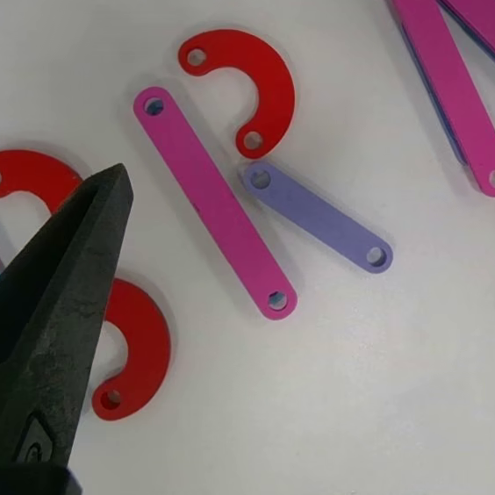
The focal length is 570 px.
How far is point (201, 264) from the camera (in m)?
0.287
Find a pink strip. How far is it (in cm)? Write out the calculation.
Position in the image: (159, 112)
Edges: (143, 90), (286, 316)
Span in the image = √((286 − 143)² + (316 − 90)²) = 267 px
Real span ≈ 13.1 cm
Distance = focal length × real span ÷ span in the image = 570 × 13.1 ÷ 267 = 28.0 cm
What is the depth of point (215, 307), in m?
0.288
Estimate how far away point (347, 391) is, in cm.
29.4
